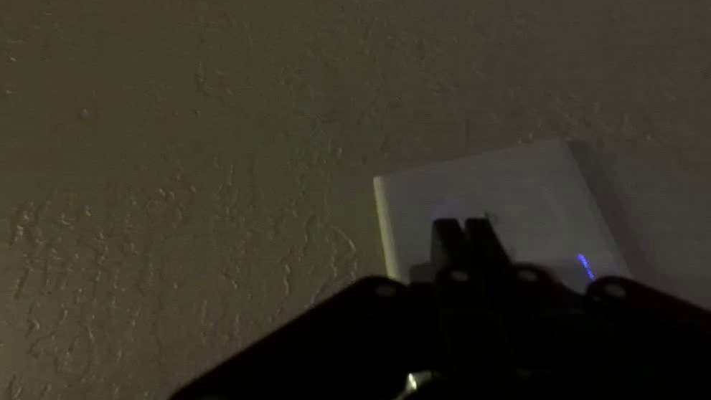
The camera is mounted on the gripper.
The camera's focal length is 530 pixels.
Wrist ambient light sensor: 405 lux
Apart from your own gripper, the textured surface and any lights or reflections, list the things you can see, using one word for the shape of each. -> Square
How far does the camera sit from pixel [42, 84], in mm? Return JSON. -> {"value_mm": 319}
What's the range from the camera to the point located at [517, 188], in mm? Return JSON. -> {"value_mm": 204}
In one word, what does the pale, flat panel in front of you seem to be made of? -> Plastic
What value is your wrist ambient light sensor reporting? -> 405 lux
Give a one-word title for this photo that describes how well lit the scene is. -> Dimness
